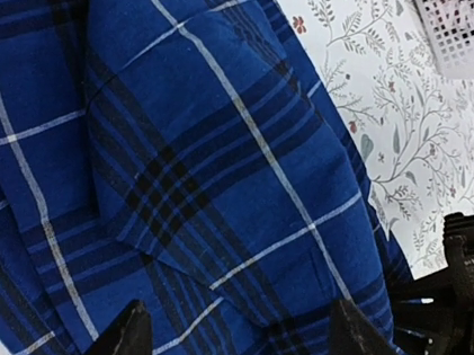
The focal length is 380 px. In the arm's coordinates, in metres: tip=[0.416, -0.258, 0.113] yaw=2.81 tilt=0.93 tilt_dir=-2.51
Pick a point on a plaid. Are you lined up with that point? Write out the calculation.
Plaid: at (116, 129)
Going straight down, the gripper lands at: (121, 277)
Error right in the picture ≈ -0.013 m
Error up in the picture ≈ 0.065 m
Picture right, in the arm's axes = (cos(yaw), sin(yaw)) = (cos(2.81), sin(2.81)) = (-0.946, 0.326)
Picture up, in the arm's axes = (-sin(yaw), cos(yaw)) = (-0.326, -0.946)
Move = error right × picture right + error up × picture up = -0.013 × (-0.946, 0.326) + 0.065 × (-0.326, -0.946) = (-0.009, -0.066) m
New position = tip + move = (0.416, -0.258) + (-0.009, -0.066) = (0.407, -0.324) m
Distance to move = √((-0.009)² + (-0.066)²) = 0.067 m
Lined up (within 0.02 m)? 0.067 ≥ 0.02, so no
